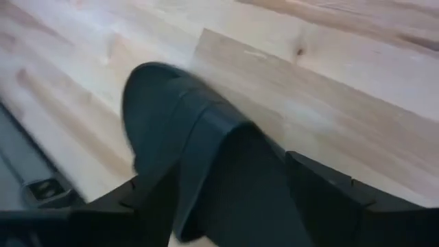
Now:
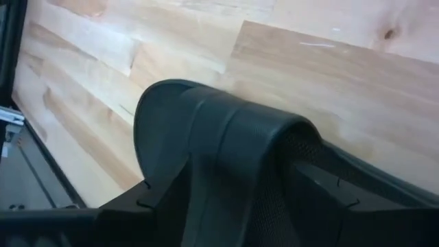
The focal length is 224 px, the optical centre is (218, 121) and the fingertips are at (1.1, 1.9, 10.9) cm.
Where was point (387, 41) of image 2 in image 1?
[298, 57]
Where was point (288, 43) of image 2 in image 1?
[235, 50]
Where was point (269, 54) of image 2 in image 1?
[221, 57]
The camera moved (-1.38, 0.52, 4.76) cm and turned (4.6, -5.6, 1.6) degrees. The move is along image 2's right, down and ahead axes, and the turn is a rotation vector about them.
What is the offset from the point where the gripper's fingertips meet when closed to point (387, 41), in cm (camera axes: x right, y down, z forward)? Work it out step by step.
In image 1: (298, 57)
Lens distortion: small
With the camera's turn undone = (298, 57) rotated by (-4.6, 5.6, -1.6) degrees = (320, 71)
Parallax in x = 320 − 387 = -67 px
Pixels from centre = 320 − 218 = 102 px
Depth = (focal length × move right − pixels from centre × move ahead) / parallax = (224 × (-1.38) − 102 × 4.76) / (-67) = (-309.12 − 485.52) / (-67) = -794.64 / (-67) = 11.9 cm
Right of the camera = (x − centre x) × depth / focal length = (387 − 218) × 11.9 / 224 = 9.0 cm
Down from the camera = (y − centre y) × depth / focal length = (41 − 121) × 11.9 / 224 = -4.2 cm
Offset = (right, down, depth) − fingertips = (9.0, -4.2, 11.9) − (1.1, 1.9, 10.9) = (7.9, -6.1, 1.0) cm
If I closed now, would that point be between the fingertips? no
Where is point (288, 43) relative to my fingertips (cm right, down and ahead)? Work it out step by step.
In image 1: (235, 50)
Lens distortion: small
With the camera's turn undone = (235, 50) rotated by (-4.6, 5.6, -1.6) degrees = (255, 68)
Parallax in x = 255 − 288 = -33 px
Pixels from centre = 255 − 218 = 37 px
Depth = (focal length × move right − pixels from centre × move ahead) / parallax = (224 × (-1.38) − 37 × 4.76) / (-33) = (-309.12 − 176.12) / (-33) = -485.24 / (-33) = 14.7 cm
Right of the camera = (x − centre x) × depth / focal length = (288 − 218) × 14.7 / 224 = 4.6 cm
Down from the camera = (y − centre y) × depth / focal length = (43 − 121) × 14.7 / 224 = -5.1 cm
Offset = (right, down, depth) − fingertips = (4.6, -5.1, 14.7) − (1.1, 1.9, 10.9) = (3.5, -7.0, 3.8) cm
If I closed now, would that point be between the fingertips? no
